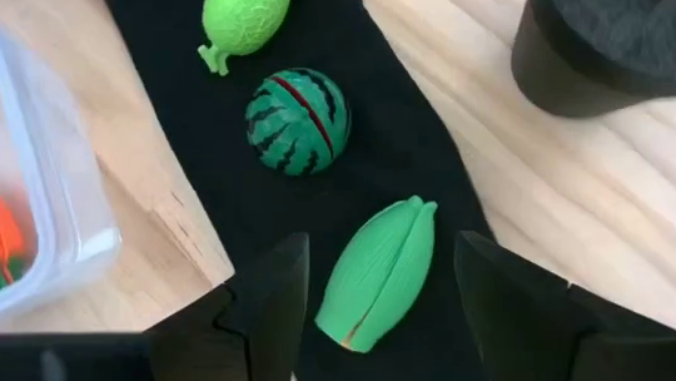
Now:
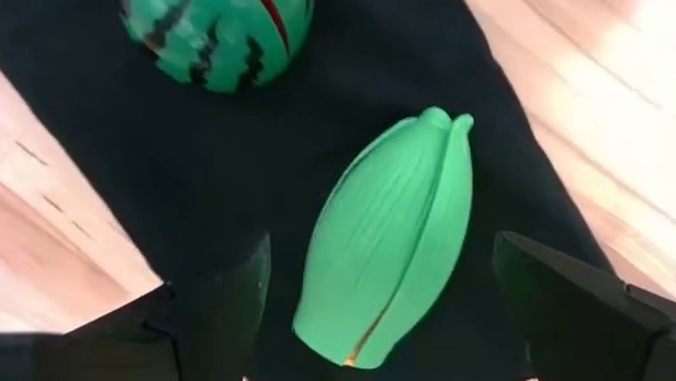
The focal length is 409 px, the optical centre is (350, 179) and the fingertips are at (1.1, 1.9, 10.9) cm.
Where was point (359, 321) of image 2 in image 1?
[351, 318]
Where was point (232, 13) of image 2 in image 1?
[305, 136]
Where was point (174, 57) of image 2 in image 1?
[271, 155]
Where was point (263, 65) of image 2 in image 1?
[317, 163]
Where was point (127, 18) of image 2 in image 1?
[250, 134]
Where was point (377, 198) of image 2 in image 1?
[371, 245]
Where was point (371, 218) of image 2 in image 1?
[366, 256]
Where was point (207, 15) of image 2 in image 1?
[292, 136]
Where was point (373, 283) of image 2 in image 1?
[364, 295]
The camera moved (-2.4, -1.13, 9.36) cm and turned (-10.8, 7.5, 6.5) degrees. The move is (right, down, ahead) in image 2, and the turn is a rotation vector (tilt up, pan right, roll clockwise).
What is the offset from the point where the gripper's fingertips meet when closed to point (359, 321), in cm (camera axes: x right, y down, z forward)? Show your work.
In image 1: (351, 318)
Lens distortion: small
With the camera's turn undone = (351, 318) rotated by (10.8, -7.5, -6.5) degrees = (309, 239)
Disparity in y = 239 - 321 = -82 px
Pixels from centre = 239 - 179 = 60 px
Depth = (focal length * move down - pixels from centre * move ahead) / disparity = (409 * (-1.13) - 60 * 9.36) / (-82) = (-462.17 - 561.6) / (-82) = -1023.77 / (-82) = 12.5 cm
Right of the camera = (x - centre x) * depth / focal length = (359 - 350) * 12.5 / 409 = 0.3 cm
Down from the camera = (y - centre y) * depth / focal length = (321 - 179) * 12.5 / 409 = 4.3 cm
From the fingertips = (right, down, depth) - fingertips = (0.3, 4.3, 12.5) - (1.1, 1.9, 10.9) = (-0.8, 2.4, 1.6) cm
Between the fingers? no
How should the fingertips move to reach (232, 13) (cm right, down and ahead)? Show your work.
In image 1: (305, 136)
Lens distortion: small
With the camera's turn undone = (305, 136) rotated by (10.8, -7.5, -6.5) degrees = (237, 62)
Disparity in y = 62 - 13 = 49 px
Pixels from centre = 62 - 179 = -117 px
Depth = (focal length * move down - pixels from centre * move ahead) / disparity = (409 * (-1.13) - (-117) * 9.36) / 49 = (-462.17 - (-1095.12)) / 49 = 632.95 / 49 = 12.9 cm
Right of the camera = (x - centre x) * depth / focal length = (232 - 350) * 12.9 / 409 = -3.7 cm
Down from the camera = (y - centre y) * depth / focal length = (13 - 179) * 12.9 / 409 = -5.2 cm
From the fingertips = (right, down, depth) - fingertips = (-3.7, -5.2, 12.9) - (1.1, 1.9, 10.9) = (-4.8, -7.1, 2.0) cm
Between the fingers? no
